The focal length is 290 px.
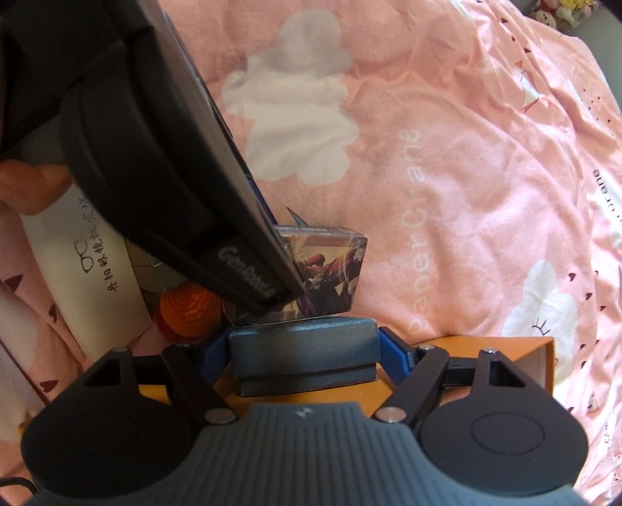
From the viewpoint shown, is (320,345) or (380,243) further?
(380,243)

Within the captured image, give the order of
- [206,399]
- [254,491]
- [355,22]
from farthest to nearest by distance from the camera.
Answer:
[355,22], [206,399], [254,491]

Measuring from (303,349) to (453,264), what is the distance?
167 mm

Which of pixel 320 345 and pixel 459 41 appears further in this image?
pixel 459 41

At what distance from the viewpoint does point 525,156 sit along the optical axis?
24.8cm

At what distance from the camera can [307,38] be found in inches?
7.03

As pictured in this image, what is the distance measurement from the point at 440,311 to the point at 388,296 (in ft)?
0.190

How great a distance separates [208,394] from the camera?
6.5 centimetres

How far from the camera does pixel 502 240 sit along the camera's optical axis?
235 mm

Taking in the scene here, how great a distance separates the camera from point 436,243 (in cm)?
22.4

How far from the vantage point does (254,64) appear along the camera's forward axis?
182 mm

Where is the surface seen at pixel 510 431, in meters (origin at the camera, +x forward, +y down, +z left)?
(0.044, 0.036, -0.045)

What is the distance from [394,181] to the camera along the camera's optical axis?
0.706 feet

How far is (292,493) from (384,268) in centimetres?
19.6

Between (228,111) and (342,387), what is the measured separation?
0.202 m

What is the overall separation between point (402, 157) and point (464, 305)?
0.139 meters

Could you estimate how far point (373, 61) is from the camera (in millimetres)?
213

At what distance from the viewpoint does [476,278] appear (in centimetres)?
22.8

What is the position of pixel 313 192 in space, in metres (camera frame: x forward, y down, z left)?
(0.212, -0.052, -0.006)

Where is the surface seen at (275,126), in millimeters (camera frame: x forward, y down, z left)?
(210, -106, 23)

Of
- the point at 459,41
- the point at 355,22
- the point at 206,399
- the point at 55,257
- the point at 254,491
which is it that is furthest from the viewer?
the point at 459,41

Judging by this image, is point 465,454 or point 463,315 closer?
point 465,454

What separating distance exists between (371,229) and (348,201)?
0.027 m
